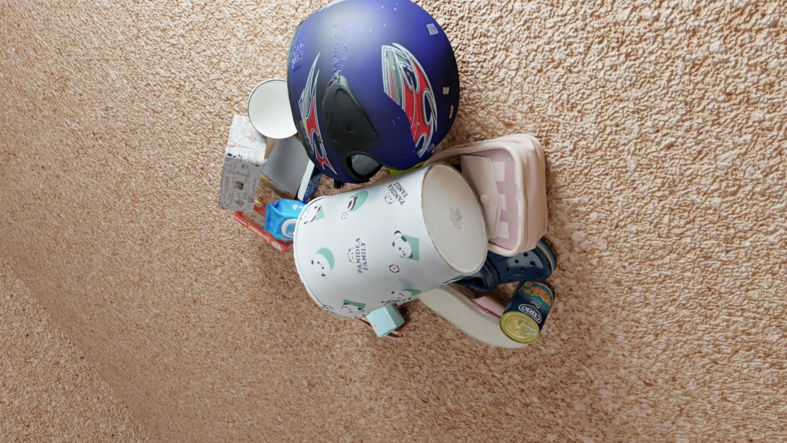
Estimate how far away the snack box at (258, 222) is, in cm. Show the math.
Edge pixels: (235, 211), (289, 249)
Actual size: about 15.5 cm
Size in pixels = sqrt((289 - 235)^2 + (249 - 211)^2) = 66 px
Focal length: about 560 px
Depth = focal length * actual size / size in pixels = 560 * 15.5 / 66 = 131.5 cm
